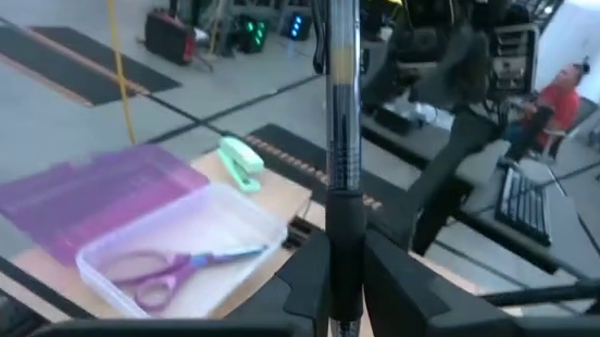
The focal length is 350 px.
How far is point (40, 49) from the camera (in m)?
2.98
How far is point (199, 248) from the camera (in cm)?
42.7
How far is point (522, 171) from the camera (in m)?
1.34
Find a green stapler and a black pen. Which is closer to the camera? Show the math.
Green stapler: at (242, 162), depth ≈ 57.4 cm
Black pen: at (345, 207), depth ≈ 9.8 cm
Depths: 9.8 < 57.4
Closer to the camera: black pen
